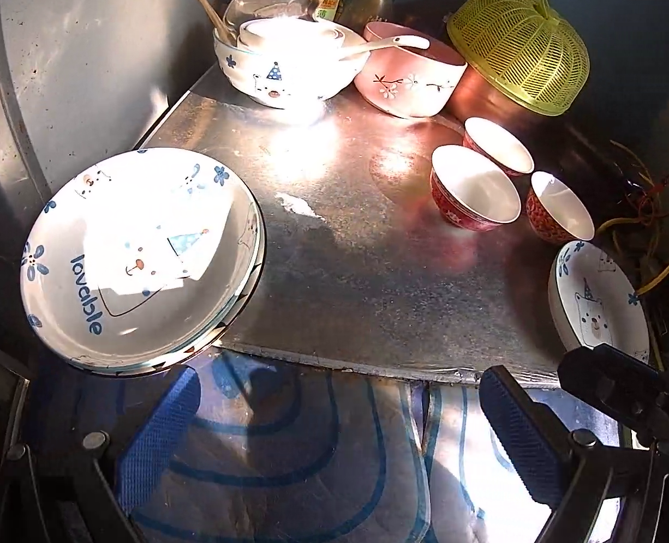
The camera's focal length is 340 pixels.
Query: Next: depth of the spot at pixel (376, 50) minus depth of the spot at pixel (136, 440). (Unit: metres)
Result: 0.294 m.
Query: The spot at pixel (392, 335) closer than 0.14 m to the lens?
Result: No.
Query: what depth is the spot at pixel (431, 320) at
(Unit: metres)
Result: 0.267 m.
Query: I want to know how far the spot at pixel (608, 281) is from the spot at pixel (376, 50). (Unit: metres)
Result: 0.424 m.
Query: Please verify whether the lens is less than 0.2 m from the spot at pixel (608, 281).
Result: No.
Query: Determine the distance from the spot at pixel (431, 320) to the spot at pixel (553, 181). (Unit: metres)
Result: 0.289 m.
